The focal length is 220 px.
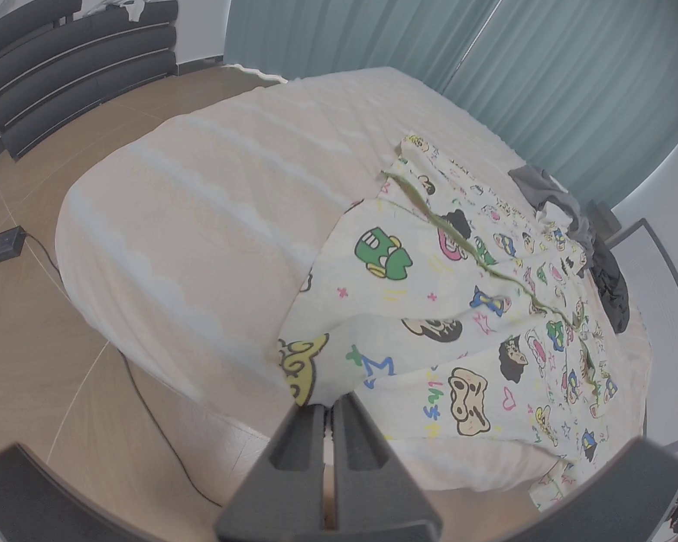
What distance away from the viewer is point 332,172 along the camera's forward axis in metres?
0.22

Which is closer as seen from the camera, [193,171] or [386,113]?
[193,171]

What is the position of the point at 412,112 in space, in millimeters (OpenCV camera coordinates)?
(192, -405, 488)

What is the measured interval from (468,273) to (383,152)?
0.659 ft

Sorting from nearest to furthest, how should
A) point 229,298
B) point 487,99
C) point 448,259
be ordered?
point 229,298
point 448,259
point 487,99

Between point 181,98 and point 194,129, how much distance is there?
1394 mm

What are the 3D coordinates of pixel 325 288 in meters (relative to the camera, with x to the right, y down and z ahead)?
(-0.009, 0.012, 0.149)

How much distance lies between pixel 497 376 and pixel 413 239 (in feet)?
0.47

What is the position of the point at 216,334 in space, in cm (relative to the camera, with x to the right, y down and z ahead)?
(-7.0, 3.7, 11.6)

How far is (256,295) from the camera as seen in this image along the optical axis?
5.17 inches

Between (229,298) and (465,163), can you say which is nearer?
(229,298)

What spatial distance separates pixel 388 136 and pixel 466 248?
0.23m

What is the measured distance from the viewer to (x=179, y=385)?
13.3cm

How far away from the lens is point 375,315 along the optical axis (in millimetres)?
152

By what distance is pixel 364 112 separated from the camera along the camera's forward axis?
359mm

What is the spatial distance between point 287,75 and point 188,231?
6.227 ft

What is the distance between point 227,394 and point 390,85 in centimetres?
89.7

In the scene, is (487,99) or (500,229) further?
(487,99)

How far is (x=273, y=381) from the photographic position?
12.1 cm

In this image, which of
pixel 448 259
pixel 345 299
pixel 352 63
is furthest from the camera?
pixel 352 63

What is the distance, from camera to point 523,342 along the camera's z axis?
19.2cm

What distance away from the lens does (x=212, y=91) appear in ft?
3.50

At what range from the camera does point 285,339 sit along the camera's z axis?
0.411 ft
